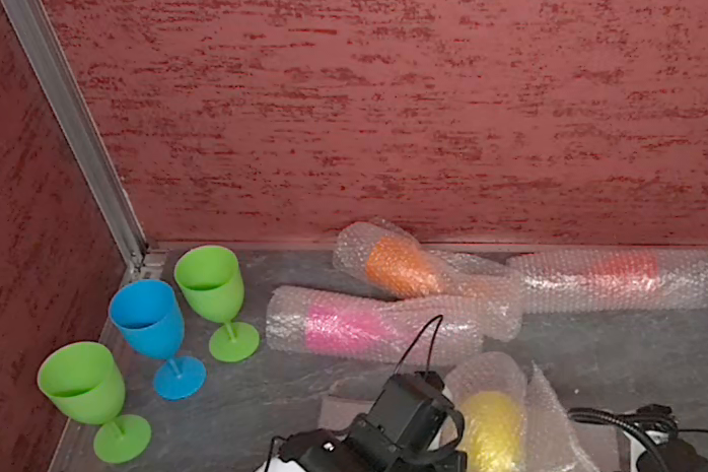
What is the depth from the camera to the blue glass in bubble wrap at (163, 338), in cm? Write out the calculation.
Edges: (133, 278), (193, 399)
Actual span ≈ 19.4 cm
Apparent span = √((193 − 133)² + (399 − 278)²) = 135 px
Focal length ≈ 730 px
Distance from the camera = focal length × actual span ÷ apparent span = 730 × 19.4 ÷ 135 = 104.9 cm
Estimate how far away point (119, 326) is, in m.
0.929
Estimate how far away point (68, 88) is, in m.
1.011
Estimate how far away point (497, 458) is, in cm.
84.5
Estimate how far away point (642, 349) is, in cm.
111.3
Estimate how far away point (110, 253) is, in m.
1.211
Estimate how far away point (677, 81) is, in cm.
101.1
